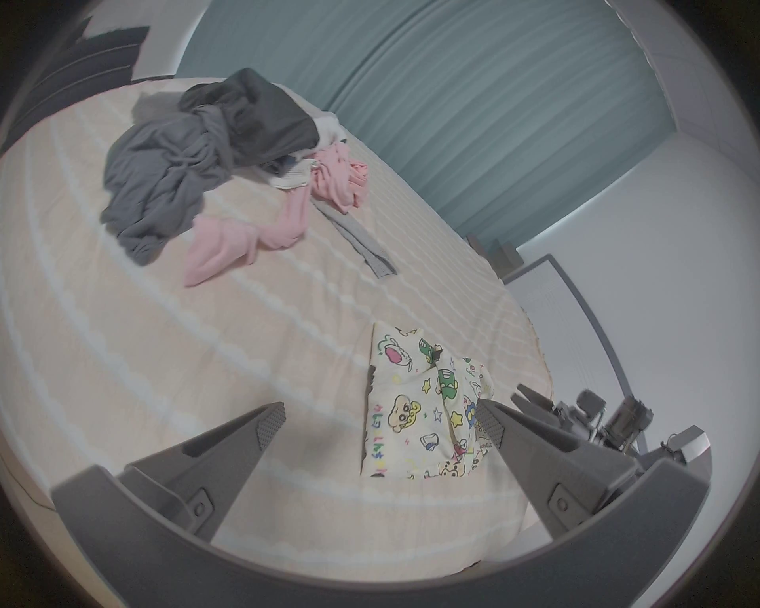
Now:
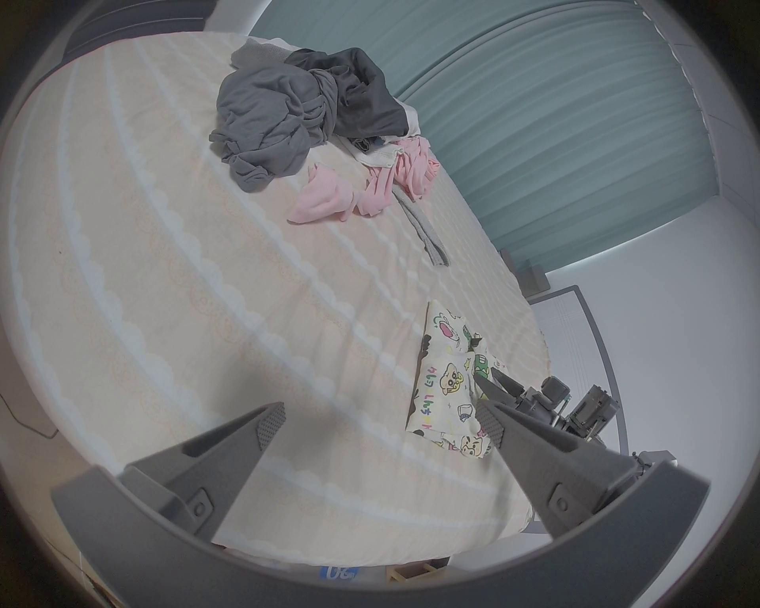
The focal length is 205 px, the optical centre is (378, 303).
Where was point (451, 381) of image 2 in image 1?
[403, 416]
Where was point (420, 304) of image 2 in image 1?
[360, 331]
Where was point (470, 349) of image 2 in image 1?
[432, 365]
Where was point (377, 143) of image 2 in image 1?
[289, 161]
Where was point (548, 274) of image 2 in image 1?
[519, 249]
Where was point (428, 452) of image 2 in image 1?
[397, 489]
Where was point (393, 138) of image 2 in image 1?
[305, 152]
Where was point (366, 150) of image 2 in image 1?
[278, 172]
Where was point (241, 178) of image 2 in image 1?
[132, 254]
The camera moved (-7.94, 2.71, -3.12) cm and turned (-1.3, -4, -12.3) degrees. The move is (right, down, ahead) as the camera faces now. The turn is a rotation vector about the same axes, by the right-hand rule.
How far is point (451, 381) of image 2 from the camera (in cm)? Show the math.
Match in image 1: (403, 416)
Lens distortion: too large to triangulate
Depth ≈ 25.0 cm
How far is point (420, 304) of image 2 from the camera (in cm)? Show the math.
Match in image 1: (360, 331)
Lens distortion: small
Without the rotation = (360, 331) rotated by (1.3, 4, 12.3) degrees = (369, 323)
Parallax in x = 369 - 420 = -51 px
Pixels from centre = 369 - 378 = -9 px
Depth = (focal length · move right - pixels from centre · move ahead) / parallax = (205 · (-7.94) - (-9) · (-3.12)) / (-51) = (-1627.7 - 28.08) / (-51) = -1655.78 / (-51) = 32.5 cm
